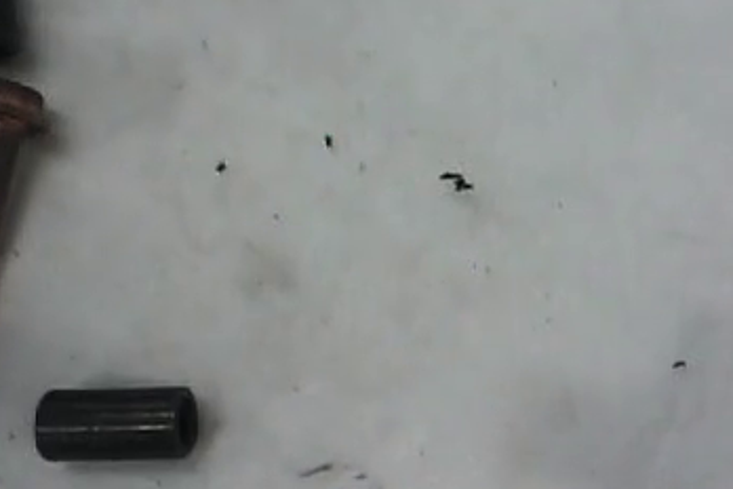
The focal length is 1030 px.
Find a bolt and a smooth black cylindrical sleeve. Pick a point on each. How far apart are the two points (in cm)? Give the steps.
Bolt: at (7, 106), depth: about 26.8 cm
Smooth black cylindrical sleeve: at (87, 426), depth: about 25.0 cm
Gap in the image plane: about 8.5 cm
Depth gap = 26.8 - 25.0 = 1.8 cm
Total distance = sqrt(gap in the image plane^2 + depth gap^2) = sqrt(8.5^2 + 1.8^2) = 8.7 cm
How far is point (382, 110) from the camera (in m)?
0.276
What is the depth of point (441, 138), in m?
0.274
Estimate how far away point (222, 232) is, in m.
0.273
